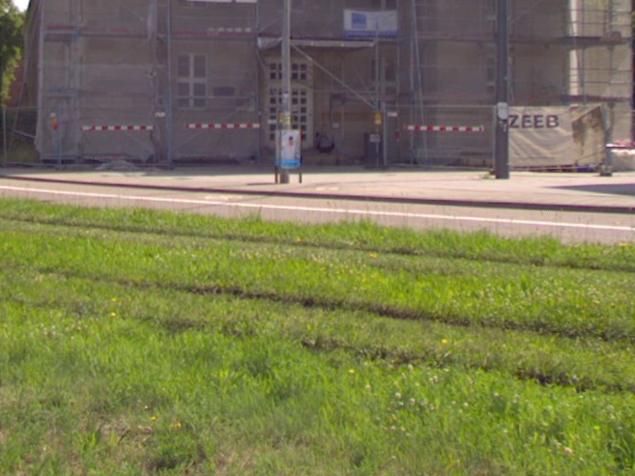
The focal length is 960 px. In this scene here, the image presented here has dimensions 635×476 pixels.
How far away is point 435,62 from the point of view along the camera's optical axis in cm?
3459

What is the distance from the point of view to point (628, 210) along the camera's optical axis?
54.6ft

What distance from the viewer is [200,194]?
71.2ft

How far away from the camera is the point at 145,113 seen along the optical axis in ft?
107

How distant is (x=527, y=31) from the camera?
116ft

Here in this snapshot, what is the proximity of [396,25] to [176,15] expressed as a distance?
767cm

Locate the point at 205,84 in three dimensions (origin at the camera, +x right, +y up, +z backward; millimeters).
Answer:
(-3914, 5213, -33344)

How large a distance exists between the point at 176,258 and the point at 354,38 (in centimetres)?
2425

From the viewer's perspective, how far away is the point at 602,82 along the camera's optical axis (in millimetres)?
34621

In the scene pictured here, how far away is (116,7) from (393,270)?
81.6 ft

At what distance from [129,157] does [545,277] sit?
981 inches

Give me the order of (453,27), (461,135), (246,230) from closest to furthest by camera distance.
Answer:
1. (246,230)
2. (461,135)
3. (453,27)

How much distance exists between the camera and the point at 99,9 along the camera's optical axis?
3170 centimetres

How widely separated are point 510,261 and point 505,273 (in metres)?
1.12

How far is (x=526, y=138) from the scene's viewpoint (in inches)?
1164

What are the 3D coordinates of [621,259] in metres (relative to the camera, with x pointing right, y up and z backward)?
(3.12, -0.18, -10.72)

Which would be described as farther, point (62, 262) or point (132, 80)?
point (132, 80)

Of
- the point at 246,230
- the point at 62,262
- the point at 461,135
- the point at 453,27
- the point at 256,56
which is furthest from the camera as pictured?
the point at 453,27

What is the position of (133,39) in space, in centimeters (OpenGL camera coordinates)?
(-602, 634, -3092)

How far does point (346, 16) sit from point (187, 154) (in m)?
7.19

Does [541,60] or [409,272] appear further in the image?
[541,60]

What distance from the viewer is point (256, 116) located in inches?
1266

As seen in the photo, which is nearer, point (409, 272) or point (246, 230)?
point (409, 272)
